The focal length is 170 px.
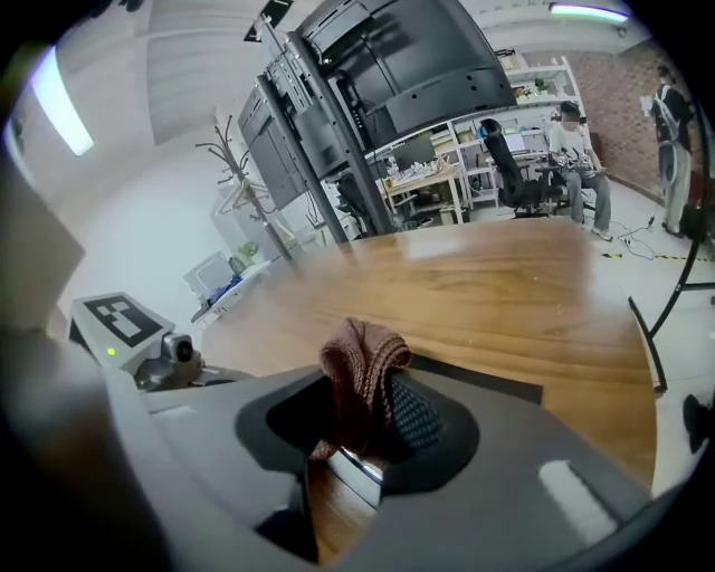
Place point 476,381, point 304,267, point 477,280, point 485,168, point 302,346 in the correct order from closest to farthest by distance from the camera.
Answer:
1. point 476,381
2. point 477,280
3. point 302,346
4. point 304,267
5. point 485,168

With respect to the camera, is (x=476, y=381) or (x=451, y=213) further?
(x=451, y=213)

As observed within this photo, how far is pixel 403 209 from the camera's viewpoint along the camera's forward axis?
1344mm

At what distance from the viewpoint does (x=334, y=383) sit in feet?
0.280

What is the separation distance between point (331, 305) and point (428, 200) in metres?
3.252

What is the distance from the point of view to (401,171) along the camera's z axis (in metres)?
2.305

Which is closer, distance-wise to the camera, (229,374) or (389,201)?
(229,374)

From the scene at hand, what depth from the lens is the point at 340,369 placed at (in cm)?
8.6

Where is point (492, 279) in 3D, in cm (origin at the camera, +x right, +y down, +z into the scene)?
(16.4, -0.6, 18.1)

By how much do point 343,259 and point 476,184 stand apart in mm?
3286

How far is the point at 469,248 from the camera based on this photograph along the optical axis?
0.836ft

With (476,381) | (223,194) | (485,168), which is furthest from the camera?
(485,168)

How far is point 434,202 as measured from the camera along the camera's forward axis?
273.0 cm

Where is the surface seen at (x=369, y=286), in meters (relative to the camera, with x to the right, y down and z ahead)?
(0.014, 0.003, 0.295)

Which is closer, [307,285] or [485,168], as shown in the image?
[307,285]

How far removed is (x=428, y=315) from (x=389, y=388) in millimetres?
119

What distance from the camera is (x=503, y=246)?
0.220 m

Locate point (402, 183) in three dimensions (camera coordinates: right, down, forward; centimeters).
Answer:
(52.9, -129.5, 193.7)

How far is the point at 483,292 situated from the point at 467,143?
112.16 inches

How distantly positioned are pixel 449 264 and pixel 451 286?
57mm

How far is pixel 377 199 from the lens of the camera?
1.540ft

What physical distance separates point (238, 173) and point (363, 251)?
1.021 metres

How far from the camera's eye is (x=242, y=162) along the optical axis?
0.794m
